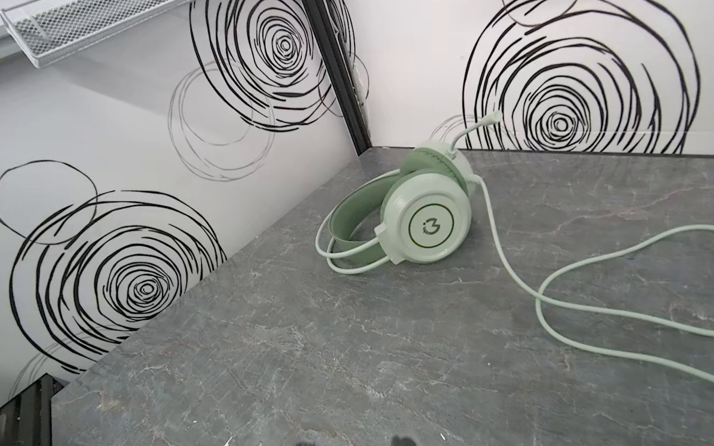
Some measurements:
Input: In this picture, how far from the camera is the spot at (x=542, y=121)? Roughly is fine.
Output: Estimated at 22 inches.
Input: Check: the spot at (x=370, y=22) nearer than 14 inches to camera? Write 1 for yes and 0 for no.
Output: 0
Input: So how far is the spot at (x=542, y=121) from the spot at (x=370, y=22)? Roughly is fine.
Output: Looks like 14 inches.
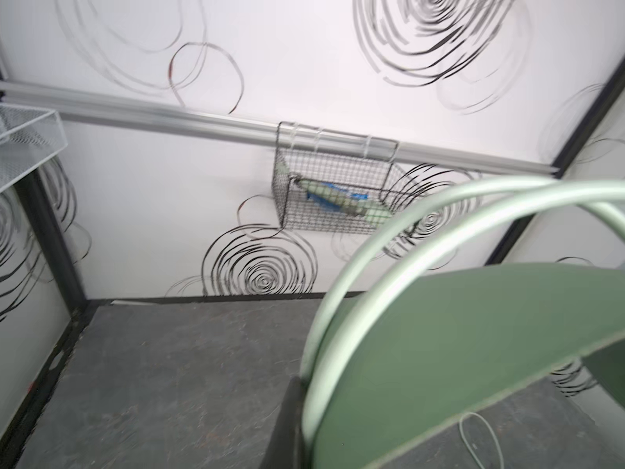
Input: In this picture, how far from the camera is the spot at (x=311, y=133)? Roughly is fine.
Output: Estimated at 20 inches.
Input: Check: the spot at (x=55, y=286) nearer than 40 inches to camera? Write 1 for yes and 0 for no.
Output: 1
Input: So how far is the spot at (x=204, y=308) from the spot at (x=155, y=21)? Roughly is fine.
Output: Looks like 21 inches.
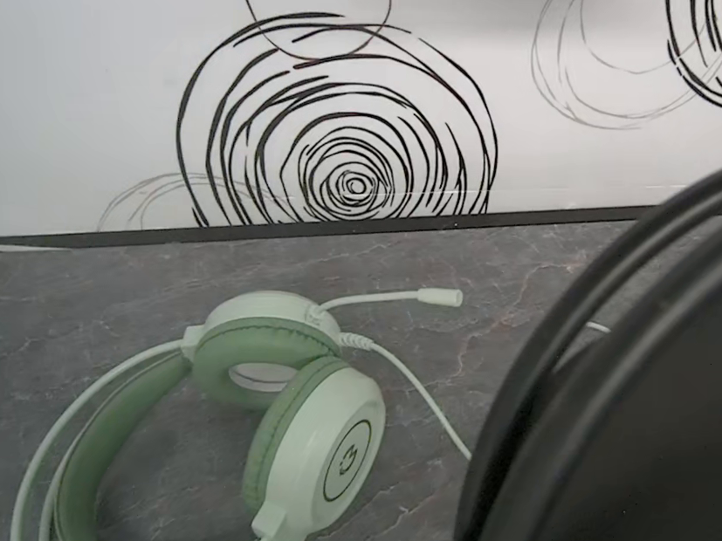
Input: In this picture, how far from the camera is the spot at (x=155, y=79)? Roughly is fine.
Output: Estimated at 22 inches.
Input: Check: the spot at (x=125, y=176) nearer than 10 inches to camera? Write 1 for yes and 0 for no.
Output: 0
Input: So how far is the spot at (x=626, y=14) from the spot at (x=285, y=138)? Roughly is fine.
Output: Looks like 14 inches.
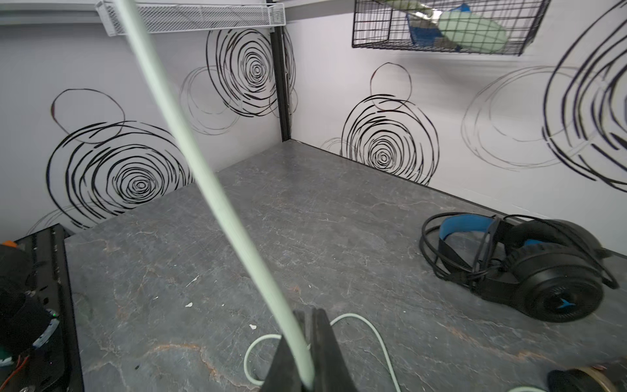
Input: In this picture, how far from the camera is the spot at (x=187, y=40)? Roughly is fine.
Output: Estimated at 24 inches.
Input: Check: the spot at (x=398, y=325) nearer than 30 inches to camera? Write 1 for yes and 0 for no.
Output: 1
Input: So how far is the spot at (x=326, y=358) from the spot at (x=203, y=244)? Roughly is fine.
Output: Looks like 18 inches.
